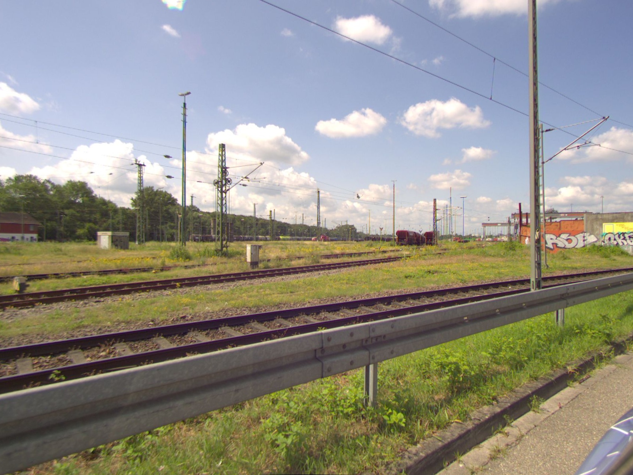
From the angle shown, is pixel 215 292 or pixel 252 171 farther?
pixel 252 171

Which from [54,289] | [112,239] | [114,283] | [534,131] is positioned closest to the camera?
[534,131]

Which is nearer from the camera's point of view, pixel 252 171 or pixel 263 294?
pixel 263 294

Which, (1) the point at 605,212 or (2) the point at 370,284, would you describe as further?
(1) the point at 605,212

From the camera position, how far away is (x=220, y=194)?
102 ft

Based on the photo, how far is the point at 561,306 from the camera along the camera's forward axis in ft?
29.5

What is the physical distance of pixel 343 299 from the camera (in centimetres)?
1083

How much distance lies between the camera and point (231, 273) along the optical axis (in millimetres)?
18029

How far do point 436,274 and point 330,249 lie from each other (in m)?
30.2

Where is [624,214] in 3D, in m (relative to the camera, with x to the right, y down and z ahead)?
(28.02, -1.98, 36.42)

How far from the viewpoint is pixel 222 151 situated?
31553mm

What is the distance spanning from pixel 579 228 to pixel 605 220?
7.75 ft

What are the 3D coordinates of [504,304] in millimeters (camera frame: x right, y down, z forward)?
(4701, 1610, 9960)

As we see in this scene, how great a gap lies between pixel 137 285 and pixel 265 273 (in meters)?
6.98

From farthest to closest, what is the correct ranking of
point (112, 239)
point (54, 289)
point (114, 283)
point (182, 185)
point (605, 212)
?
1. point (112, 239)
2. point (605, 212)
3. point (182, 185)
4. point (114, 283)
5. point (54, 289)

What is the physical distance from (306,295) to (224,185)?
2236 centimetres

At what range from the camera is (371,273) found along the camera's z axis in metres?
16.8

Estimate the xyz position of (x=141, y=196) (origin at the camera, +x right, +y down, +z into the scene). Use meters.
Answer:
(-25.91, -5.80, 57.42)

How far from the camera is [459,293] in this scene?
12.6 metres

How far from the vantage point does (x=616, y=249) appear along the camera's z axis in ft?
119

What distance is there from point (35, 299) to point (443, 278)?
13682 millimetres

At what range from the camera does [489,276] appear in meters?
16.6

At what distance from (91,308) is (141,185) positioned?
5301 cm
